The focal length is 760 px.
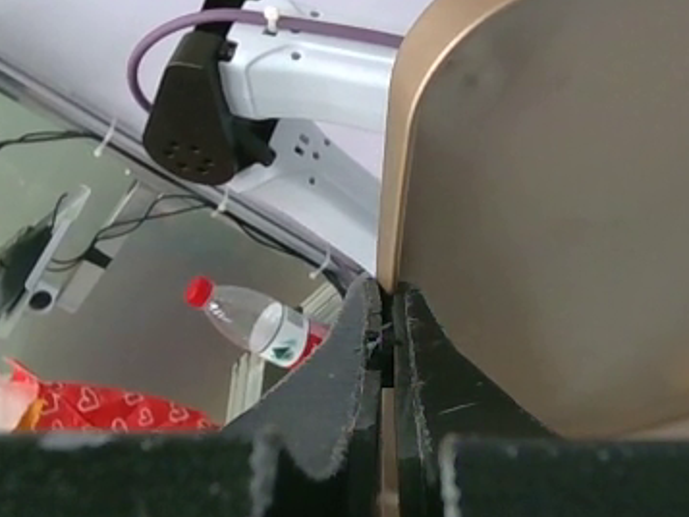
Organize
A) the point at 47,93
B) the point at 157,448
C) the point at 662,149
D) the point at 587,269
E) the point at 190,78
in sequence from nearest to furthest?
1. the point at 157,448
2. the point at 662,149
3. the point at 587,269
4. the point at 190,78
5. the point at 47,93

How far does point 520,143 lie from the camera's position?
0.14 meters

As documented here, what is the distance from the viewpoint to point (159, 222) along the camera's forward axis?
1043 millimetres

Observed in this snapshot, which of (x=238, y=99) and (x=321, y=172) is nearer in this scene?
(x=238, y=99)

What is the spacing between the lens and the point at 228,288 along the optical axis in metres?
0.89

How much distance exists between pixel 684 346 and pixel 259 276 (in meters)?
0.93

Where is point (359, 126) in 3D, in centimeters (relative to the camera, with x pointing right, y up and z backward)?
(0.9, 7.6, -43.1)

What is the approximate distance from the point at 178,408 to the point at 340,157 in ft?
3.19

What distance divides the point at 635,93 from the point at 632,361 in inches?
3.79

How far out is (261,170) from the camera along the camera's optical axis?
0.50 meters

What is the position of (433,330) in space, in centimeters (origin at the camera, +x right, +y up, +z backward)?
(1.3, -1.0, -11.1)

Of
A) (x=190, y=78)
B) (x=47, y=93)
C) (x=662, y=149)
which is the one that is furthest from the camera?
(x=47, y=93)

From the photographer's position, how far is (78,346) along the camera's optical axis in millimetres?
1265

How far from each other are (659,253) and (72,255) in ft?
2.95

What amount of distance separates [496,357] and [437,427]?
0.367ft

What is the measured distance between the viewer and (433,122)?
126 millimetres

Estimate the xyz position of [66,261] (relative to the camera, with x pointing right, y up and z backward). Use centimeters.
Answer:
(-34.6, -0.2, -97.0)

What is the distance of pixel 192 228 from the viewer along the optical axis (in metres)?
1.05

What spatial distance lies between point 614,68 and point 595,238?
0.04 m

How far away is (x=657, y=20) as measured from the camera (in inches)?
4.79

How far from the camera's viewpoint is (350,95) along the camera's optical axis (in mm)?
411

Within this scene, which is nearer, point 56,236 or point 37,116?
point 56,236

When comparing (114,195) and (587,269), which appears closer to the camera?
(587,269)
